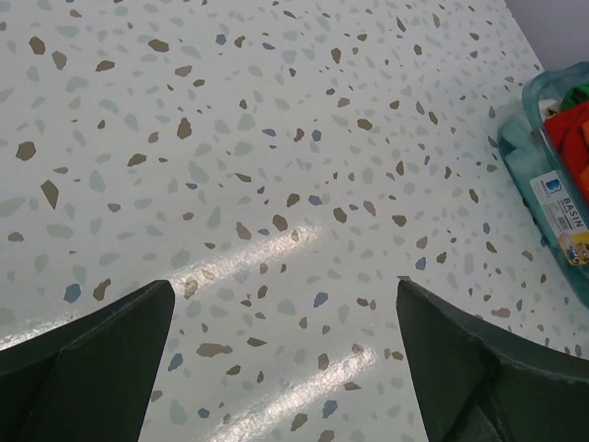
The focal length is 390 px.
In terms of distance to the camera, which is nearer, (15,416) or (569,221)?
(15,416)

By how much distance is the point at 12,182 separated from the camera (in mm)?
334

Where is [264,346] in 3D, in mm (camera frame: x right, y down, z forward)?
(-28, 118, 360)

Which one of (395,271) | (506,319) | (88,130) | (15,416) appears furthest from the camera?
(506,319)

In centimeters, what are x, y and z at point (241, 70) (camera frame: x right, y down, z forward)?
(-6.1, -17.2, 44.4)

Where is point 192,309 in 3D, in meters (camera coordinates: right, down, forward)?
(-0.092, 0.081, 0.350)

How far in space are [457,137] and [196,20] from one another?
366 mm

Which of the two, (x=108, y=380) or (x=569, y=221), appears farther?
(x=569, y=221)

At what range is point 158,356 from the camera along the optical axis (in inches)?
5.27

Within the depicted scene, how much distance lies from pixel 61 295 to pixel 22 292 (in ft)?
0.093

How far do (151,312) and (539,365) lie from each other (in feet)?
0.357

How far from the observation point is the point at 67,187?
0.348 m

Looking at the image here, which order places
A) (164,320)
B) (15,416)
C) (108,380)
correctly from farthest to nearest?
(164,320)
(108,380)
(15,416)

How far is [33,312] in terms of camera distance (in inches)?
12.24

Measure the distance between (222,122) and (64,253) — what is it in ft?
0.652

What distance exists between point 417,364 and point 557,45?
0.763 m

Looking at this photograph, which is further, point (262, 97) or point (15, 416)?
point (262, 97)

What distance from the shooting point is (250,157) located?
415 millimetres

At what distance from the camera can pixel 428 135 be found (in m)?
0.509

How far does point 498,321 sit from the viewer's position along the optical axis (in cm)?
45.5

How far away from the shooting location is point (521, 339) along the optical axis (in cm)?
8.7

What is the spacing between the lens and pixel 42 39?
0.381 metres

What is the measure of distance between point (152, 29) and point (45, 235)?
24.8cm
